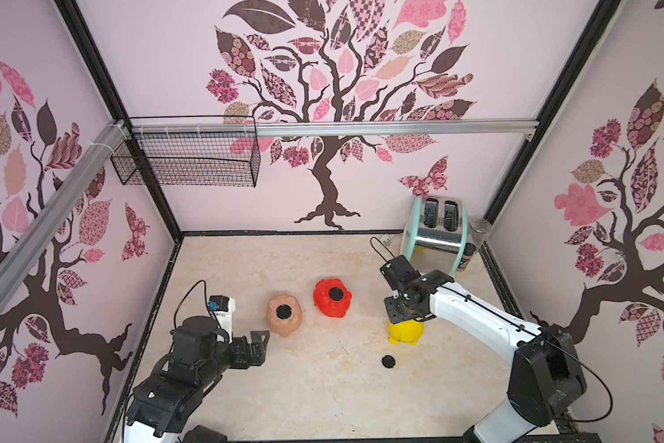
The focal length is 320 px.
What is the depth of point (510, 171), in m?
1.074
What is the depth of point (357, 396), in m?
0.860
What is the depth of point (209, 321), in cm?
55.3
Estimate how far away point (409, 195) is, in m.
1.172
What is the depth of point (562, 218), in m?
0.883
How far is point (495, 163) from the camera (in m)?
1.097
